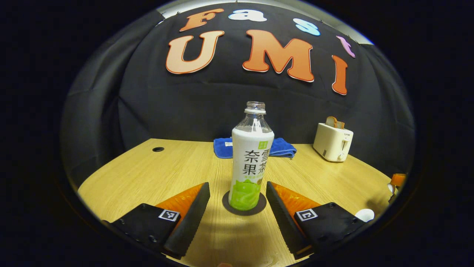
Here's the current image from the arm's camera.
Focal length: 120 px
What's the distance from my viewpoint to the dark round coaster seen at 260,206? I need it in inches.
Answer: About 8.4in.
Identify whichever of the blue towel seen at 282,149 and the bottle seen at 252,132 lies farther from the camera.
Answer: The blue towel.
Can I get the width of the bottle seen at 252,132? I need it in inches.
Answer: About 2.0in.
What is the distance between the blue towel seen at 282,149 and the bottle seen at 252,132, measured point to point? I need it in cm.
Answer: About 39.6cm.
